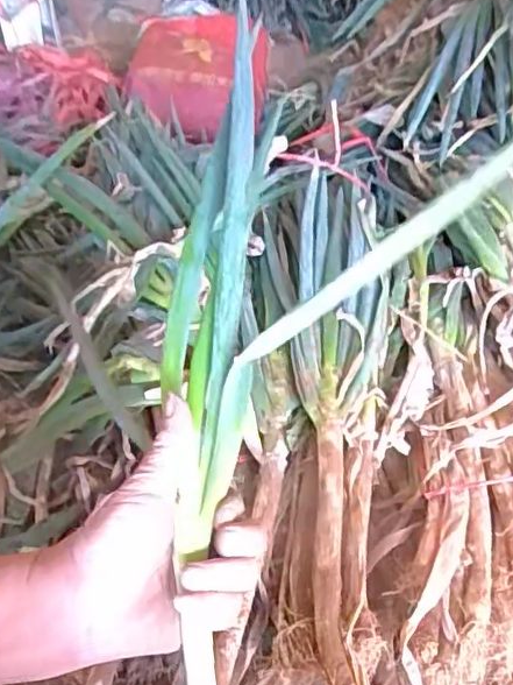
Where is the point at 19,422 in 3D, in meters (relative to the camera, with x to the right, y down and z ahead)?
(-0.356, 0.130, 1.019)

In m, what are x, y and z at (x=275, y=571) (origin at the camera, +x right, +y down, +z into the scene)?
(0.021, 0.258, 0.703)

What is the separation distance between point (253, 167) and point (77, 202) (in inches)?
24.60

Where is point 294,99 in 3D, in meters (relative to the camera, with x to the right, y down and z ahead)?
(0.103, -0.568, 1.825)

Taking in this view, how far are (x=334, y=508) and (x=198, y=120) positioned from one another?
1.103 metres

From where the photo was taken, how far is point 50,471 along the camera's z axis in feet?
3.130

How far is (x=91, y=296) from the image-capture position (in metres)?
0.940

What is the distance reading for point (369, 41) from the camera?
204.8 centimetres

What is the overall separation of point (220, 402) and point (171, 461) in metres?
0.059

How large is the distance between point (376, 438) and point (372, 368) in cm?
10.0

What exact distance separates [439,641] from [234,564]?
0.362 metres

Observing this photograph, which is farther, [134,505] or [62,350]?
[62,350]

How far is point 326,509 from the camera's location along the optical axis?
0.700 meters

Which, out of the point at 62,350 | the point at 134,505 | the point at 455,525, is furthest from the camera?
the point at 62,350

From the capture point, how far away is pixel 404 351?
3.095ft

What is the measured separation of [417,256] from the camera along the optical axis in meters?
1.035

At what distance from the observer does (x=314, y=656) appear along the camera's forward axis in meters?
0.597

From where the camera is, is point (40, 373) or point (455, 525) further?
point (40, 373)

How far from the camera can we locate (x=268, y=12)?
7.310 ft

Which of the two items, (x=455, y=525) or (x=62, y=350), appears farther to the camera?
(x=62, y=350)

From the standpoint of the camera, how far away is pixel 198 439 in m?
0.409

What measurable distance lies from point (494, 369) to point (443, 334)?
0.087 meters

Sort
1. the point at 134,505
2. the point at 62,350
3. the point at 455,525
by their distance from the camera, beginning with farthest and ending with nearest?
the point at 62,350 → the point at 455,525 → the point at 134,505
